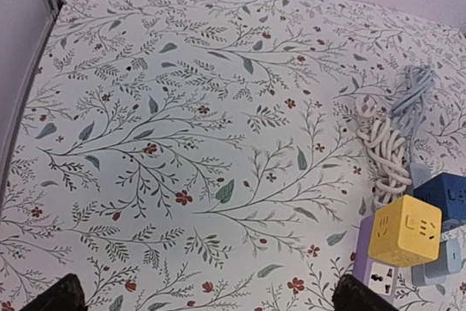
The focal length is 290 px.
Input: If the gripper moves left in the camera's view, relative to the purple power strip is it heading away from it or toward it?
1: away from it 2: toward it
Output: 1
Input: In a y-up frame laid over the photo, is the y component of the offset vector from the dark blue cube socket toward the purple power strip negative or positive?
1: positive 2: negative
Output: 2
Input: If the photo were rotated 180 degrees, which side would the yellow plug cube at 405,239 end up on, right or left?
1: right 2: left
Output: 2
